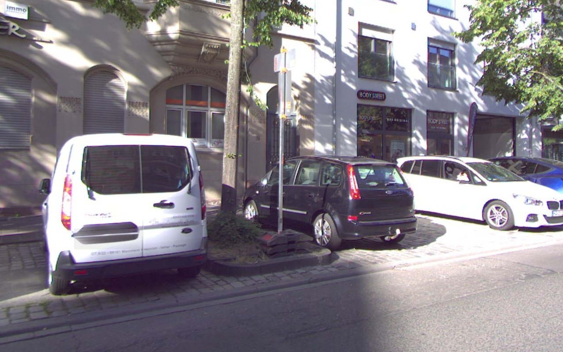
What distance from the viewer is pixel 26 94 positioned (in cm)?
1050

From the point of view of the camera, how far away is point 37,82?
411 inches

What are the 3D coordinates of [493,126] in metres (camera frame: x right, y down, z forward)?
(11.00, -2.48, 23.10)

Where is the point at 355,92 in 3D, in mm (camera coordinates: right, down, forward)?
(2689, -2941, 15866)

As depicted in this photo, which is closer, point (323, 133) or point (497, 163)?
point (497, 163)

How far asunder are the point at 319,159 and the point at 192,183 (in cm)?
1059

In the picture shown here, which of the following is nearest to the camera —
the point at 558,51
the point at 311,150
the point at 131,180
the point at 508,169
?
the point at 131,180

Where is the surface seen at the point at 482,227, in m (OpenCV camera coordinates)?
(4.41, 1.07, 9.90)

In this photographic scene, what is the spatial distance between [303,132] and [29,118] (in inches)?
319

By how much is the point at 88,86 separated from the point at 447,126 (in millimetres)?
14918

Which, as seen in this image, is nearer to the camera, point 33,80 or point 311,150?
point 33,80

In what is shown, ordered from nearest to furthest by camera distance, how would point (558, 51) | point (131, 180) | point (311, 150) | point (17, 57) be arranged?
point (131, 180)
point (17, 57)
point (311, 150)
point (558, 51)

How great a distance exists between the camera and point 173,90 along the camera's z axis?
1297 cm

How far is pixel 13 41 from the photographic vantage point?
9.94 meters

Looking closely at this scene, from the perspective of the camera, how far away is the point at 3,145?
33.8 feet

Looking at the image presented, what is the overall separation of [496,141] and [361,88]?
36.1 feet

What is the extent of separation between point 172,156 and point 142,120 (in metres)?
6.92

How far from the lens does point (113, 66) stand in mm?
11207

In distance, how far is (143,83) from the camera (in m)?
11.7

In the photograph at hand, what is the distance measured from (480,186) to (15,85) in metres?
11.4

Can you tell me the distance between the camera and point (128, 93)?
11.5 m

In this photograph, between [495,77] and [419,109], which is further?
[419,109]

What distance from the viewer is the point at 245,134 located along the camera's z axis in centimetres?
1356
